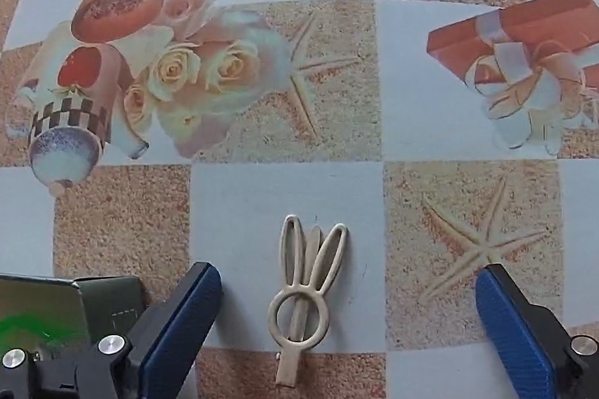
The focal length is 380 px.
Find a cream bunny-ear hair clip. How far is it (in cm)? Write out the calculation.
Pixel: (311, 260)
Edge pixels: (275, 297), (328, 308)
Size in pixels = √((328 − 275)² + (308 − 297)²) = 54 px
True size ≈ 1.7 cm
Distance from the camera = focal length × true size ÷ size in pixels = 380 × 1.7 ÷ 54 = 12.0 cm
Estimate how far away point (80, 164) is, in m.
0.126
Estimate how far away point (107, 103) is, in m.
0.130
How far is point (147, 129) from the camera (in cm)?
12.8
